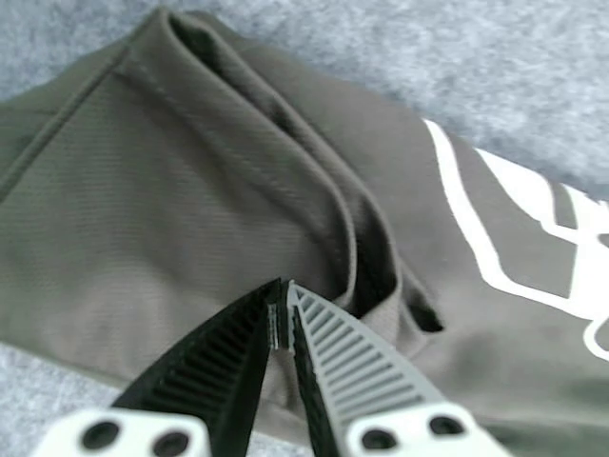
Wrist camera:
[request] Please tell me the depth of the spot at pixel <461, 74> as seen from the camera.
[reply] The spot at pixel <461, 74> sits about 5.2 inches away.
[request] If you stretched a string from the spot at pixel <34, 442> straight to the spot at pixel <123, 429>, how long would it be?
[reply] They're about 4.6 inches apart.
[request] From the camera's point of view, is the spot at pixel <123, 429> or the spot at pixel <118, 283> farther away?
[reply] The more distant is the spot at pixel <118, 283>.
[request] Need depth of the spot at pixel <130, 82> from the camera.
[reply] 5.0 inches, roughly.
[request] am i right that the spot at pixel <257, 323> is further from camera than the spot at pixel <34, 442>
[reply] no
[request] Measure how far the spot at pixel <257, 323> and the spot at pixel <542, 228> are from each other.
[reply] roughly 4.0 inches
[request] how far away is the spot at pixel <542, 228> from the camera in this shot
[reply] The spot at pixel <542, 228> sits about 5.7 inches away.
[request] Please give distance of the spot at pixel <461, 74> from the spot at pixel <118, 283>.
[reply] ~5.0 inches
